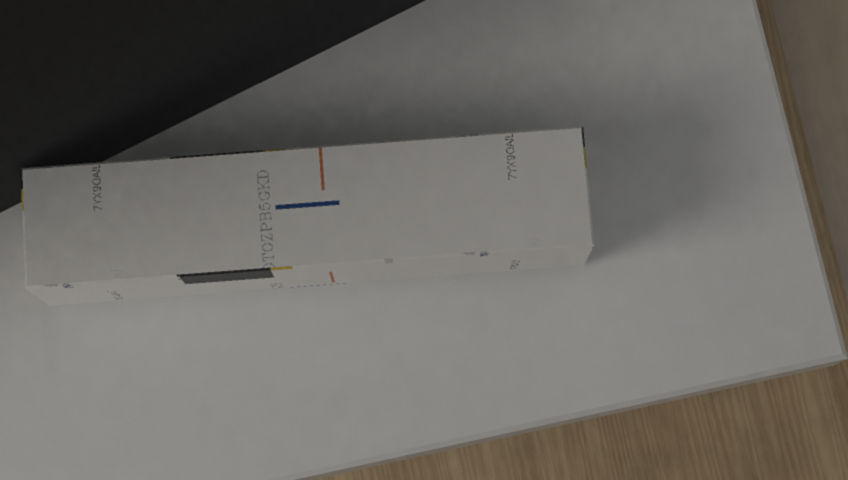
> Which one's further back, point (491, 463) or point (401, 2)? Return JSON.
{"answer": "point (491, 463)"}
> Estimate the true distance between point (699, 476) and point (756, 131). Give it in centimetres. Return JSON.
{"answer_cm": 74.3}
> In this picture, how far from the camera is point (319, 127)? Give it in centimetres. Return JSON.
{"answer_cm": 70.3}
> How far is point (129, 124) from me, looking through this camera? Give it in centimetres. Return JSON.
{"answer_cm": 67.4}
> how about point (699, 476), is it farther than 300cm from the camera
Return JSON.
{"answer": false}
